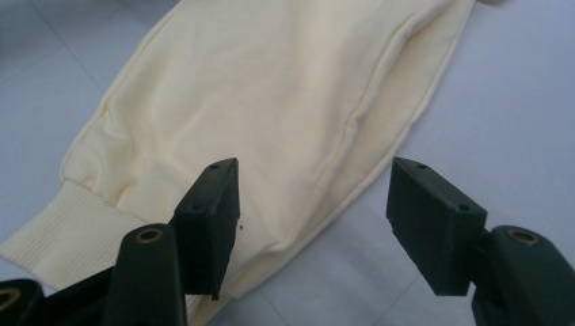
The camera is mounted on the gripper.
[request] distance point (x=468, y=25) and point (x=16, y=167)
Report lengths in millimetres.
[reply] 319 millimetres
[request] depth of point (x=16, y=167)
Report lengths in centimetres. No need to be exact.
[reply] 19 centimetres
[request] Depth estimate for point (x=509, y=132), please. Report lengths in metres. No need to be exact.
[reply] 0.16 metres
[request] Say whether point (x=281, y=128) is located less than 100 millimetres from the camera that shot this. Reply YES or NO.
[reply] NO
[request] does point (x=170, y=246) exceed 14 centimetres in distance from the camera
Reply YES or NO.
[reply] NO
